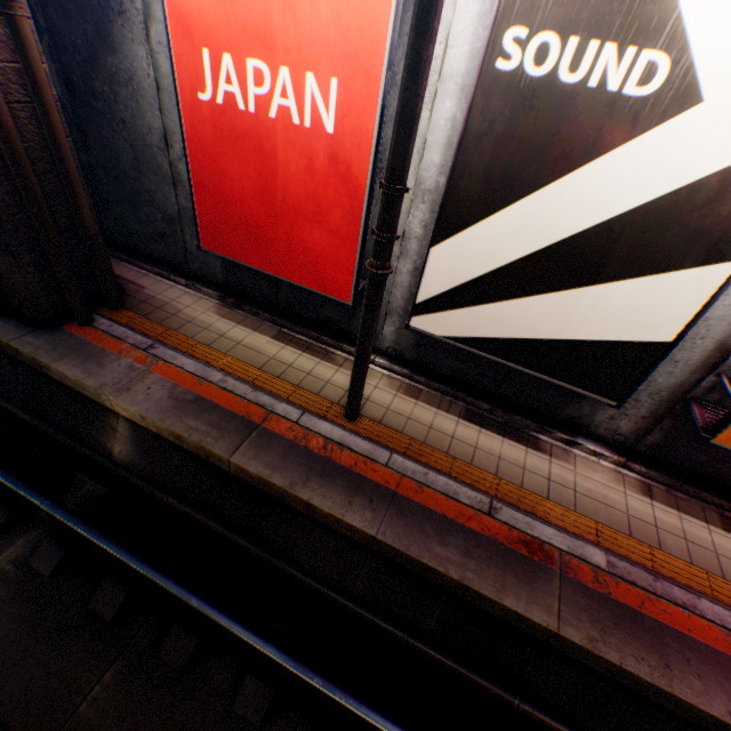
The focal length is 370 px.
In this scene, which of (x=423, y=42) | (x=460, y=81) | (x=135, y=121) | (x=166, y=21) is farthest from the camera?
(x=135, y=121)

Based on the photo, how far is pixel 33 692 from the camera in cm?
364

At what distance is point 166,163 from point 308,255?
3.14 meters

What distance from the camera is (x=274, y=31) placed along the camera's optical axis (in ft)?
11.8

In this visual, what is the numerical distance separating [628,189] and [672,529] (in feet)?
14.1

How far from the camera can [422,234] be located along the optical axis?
189 inches

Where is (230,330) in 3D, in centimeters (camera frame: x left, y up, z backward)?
(236, 61, -637)

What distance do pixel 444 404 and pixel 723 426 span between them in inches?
126

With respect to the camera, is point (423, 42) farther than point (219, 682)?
No

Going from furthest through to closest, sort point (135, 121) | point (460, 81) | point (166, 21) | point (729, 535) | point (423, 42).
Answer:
point (135, 121) → point (729, 535) → point (166, 21) → point (460, 81) → point (423, 42)

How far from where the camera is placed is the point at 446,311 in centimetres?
452

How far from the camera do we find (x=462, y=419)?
561cm

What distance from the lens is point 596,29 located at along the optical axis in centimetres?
272

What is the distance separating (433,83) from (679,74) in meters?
2.14

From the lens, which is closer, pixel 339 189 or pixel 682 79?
pixel 682 79

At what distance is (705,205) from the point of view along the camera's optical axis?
301 centimetres

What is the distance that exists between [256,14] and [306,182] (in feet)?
4.98

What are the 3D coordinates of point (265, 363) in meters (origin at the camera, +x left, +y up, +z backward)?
(1.61, 0.03, -5.88)

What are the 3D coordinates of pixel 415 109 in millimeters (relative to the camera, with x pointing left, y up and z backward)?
(-383, 1976, -2816)

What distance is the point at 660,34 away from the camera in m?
2.61

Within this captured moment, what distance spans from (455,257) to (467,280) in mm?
301

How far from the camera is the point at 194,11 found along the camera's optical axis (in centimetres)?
380

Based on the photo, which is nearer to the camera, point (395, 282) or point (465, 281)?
point (465, 281)
